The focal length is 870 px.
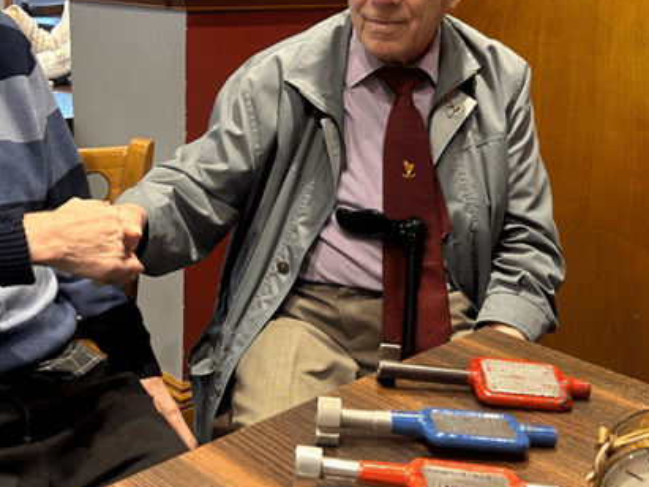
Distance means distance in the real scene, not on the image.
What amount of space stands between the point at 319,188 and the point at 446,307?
33cm

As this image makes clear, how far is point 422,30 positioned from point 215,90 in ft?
3.27

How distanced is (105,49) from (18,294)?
5.01ft

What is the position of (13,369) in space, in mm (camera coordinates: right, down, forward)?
(-497, 201, 1362)

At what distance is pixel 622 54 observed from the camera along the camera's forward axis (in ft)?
8.48

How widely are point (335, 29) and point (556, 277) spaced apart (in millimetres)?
656

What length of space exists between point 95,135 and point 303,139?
135cm

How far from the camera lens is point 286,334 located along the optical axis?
1.65 meters

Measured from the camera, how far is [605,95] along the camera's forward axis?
2.65 metres

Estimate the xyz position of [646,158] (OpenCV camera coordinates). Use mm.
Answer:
(913, -242, 2594)

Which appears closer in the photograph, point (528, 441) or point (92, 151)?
point (528, 441)

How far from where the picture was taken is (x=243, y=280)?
5.76 ft

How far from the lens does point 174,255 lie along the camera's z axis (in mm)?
1669

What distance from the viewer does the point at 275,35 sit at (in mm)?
2702

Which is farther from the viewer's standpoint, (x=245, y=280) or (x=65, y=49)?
(x=65, y=49)

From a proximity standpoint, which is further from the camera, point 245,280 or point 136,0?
point 136,0

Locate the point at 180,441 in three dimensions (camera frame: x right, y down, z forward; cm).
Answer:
(-24, 33, 143)

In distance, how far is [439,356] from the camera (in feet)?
4.13

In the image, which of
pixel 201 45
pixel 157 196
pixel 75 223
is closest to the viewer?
pixel 75 223

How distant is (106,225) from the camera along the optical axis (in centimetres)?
131

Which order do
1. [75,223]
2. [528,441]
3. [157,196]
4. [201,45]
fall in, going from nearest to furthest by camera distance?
1. [528,441]
2. [75,223]
3. [157,196]
4. [201,45]

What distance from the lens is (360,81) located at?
5.73ft

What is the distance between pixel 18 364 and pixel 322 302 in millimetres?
599
